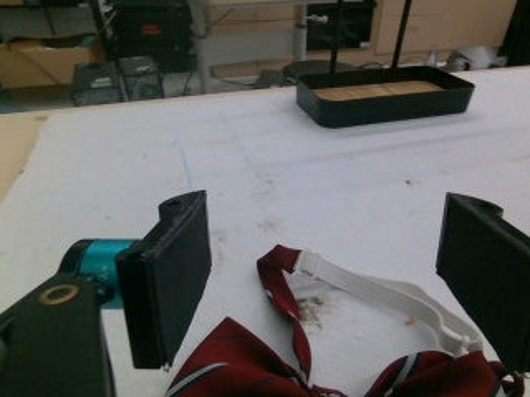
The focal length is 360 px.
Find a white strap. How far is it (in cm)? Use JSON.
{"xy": [399, 295], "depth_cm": 19.2}
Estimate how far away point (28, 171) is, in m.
0.301
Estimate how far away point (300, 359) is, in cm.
16.4
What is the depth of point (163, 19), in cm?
242.6
